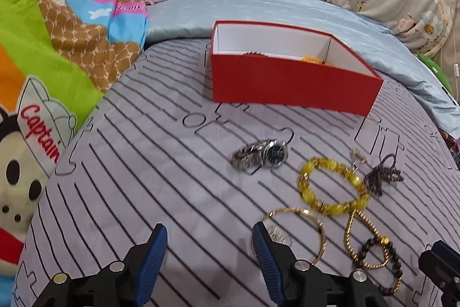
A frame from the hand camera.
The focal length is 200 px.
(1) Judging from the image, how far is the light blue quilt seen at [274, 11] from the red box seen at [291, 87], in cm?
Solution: 51
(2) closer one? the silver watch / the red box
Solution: silver watch
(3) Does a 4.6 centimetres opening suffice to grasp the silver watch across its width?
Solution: yep
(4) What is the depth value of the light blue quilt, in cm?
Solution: 48
